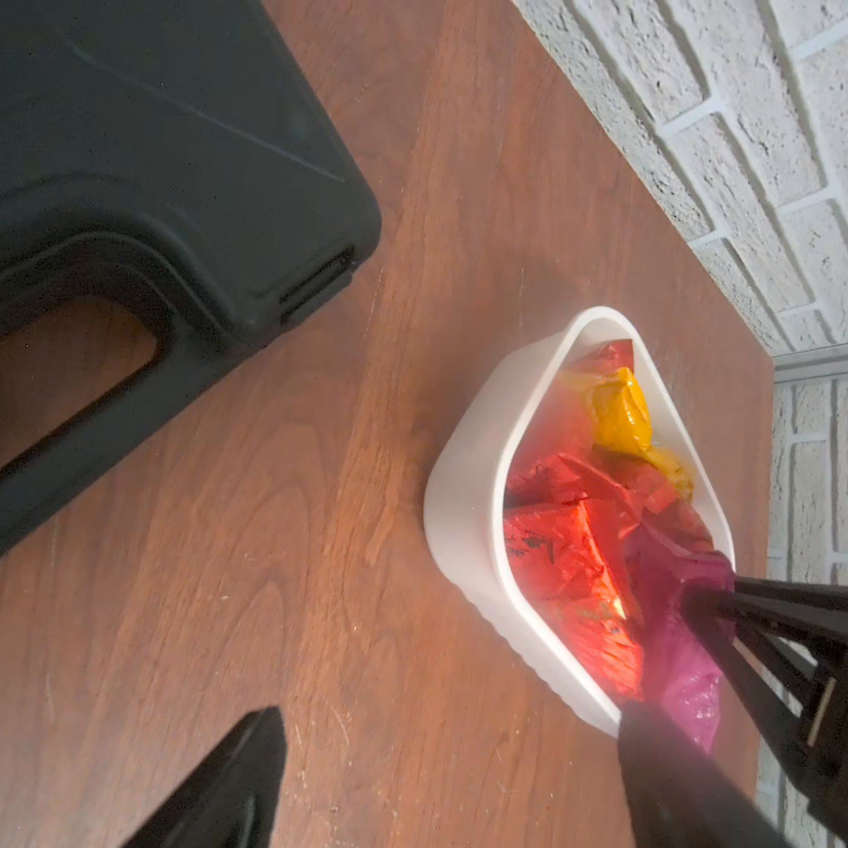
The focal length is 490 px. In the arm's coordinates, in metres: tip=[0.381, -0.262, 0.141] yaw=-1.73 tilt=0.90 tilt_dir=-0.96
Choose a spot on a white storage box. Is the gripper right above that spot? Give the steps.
White storage box: at (463, 504)
Going straight down, the gripper lands at: (232, 615)
Gap right in the image ~ 0.079 m
Gap up in the image ~ 0.040 m
Image right, in the arm's axes = (cos(yaw), sin(yaw)) = (cos(-1.73), sin(-1.73)) = (-0.159, -0.987)
Image up, in the arm's axes = (-sin(yaw), cos(yaw)) = (0.987, -0.159)
Move = gap right * image right + gap up * image up = 0.079 * (-0.159, -0.987) + 0.040 * (0.987, -0.159) = (0.027, -0.084) m
Target = tip + move = (0.381, -0.262) + (0.027, -0.084) = (0.408, -0.346) m
Length of the move = sqrt(0.027**2 + (-0.084)**2) = 0.088 m
Lined up (within 0.02 m)? 0.088 >= 0.02, so no
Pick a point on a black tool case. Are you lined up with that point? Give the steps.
Black tool case: at (5, 146)
Going straight down, the gripper lands at: (232, 615)
Gap right in the image ~ -0.072 m
Gap up in the image ~ 0.111 m
Image right, in the arm's axes = (cos(yaw), sin(yaw)) = (cos(-1.73), sin(-1.73)) = (-0.159, -0.987)
Image up, in the arm's axes = (-sin(yaw), cos(yaw)) = (0.987, -0.159)
Move = gap right * image right + gap up * image up = -0.072 * (-0.159, -0.987) + 0.111 * (0.987, -0.159) = (0.121, 0.053) m
Target = tip + move = (0.381, -0.262) + (0.121, 0.053) = (0.502, -0.209) m
Length of the move = sqrt(0.121**2 + 0.053**2) = 0.132 m
Lined up (within 0.02 m)? 0.132 >= 0.02, so no
